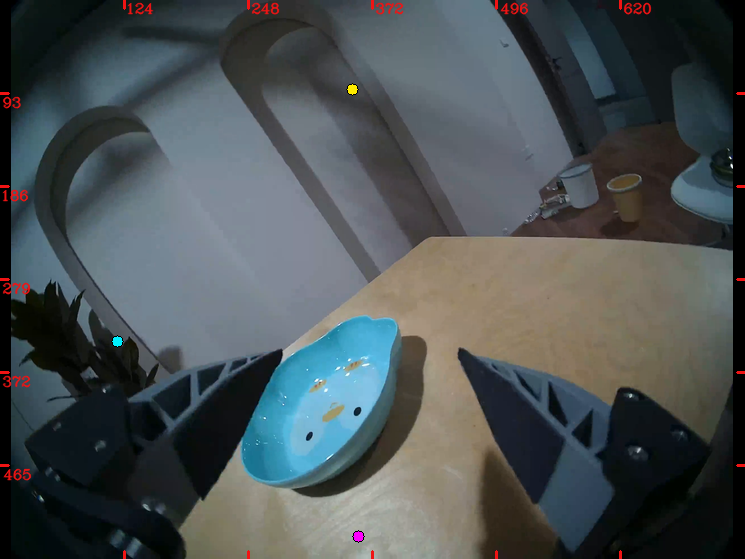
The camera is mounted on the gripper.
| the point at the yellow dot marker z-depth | 5.7 ft |
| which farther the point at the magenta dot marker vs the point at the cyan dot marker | the point at the cyan dot marker |
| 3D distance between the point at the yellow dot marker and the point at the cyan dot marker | 6.8 ft |
